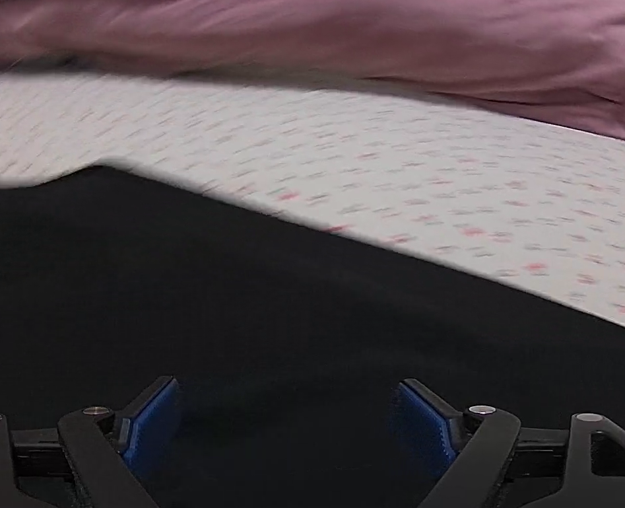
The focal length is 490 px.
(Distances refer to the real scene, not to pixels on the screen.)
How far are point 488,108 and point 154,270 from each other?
0.52m

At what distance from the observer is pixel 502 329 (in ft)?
0.86

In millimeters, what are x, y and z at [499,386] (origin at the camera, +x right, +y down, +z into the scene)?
(96, 67, 232)

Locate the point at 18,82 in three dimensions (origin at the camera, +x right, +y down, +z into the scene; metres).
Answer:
(-0.486, -0.289, 0.674)

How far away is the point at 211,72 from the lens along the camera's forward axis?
2.263ft

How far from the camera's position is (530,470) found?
8.0 centimetres

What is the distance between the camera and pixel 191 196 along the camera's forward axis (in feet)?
1.21

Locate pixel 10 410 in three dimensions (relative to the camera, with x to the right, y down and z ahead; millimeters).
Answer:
(-153, 79, 206)

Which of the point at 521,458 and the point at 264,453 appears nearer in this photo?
the point at 521,458

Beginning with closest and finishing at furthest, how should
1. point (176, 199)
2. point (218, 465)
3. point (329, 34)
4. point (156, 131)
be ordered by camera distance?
point (218, 465), point (176, 199), point (156, 131), point (329, 34)

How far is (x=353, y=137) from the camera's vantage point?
0.51 meters

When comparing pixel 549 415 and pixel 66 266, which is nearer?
pixel 549 415

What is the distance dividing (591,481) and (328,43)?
24.74 inches

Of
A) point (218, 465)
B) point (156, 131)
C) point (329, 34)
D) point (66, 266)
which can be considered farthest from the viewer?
point (329, 34)

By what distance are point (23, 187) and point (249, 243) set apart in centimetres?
21.4

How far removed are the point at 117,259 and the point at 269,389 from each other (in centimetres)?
14.4

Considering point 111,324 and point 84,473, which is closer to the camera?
point 84,473

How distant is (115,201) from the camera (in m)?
0.35

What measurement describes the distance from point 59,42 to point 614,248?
2.663 feet

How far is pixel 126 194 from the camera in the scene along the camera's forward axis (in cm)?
36.2

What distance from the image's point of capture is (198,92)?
2.019 ft

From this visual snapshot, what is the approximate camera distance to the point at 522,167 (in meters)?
0.48

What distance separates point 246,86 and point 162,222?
36.8 cm
